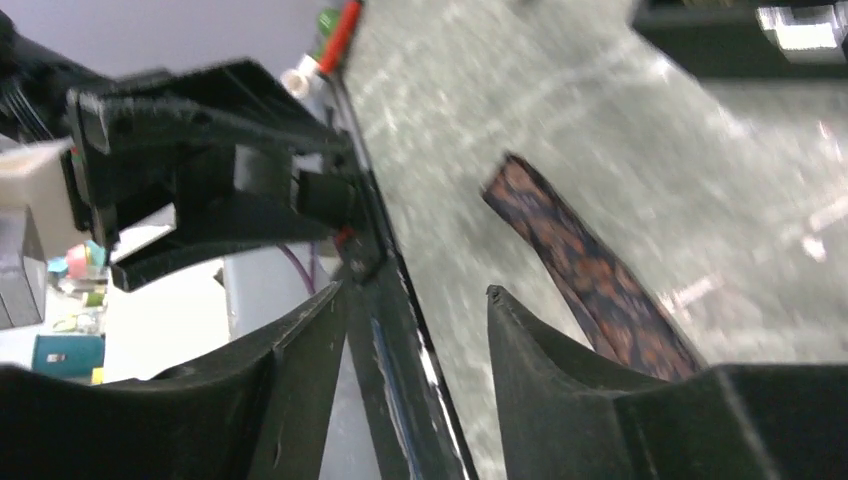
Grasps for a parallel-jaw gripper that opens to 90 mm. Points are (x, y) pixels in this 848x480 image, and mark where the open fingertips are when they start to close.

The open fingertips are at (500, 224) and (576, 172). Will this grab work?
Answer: Yes

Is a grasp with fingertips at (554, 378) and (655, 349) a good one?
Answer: No

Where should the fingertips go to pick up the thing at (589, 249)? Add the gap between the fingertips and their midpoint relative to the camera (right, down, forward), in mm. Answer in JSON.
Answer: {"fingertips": [[536, 277], [605, 216]], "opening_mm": 61, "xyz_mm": [85, 7, 270]}

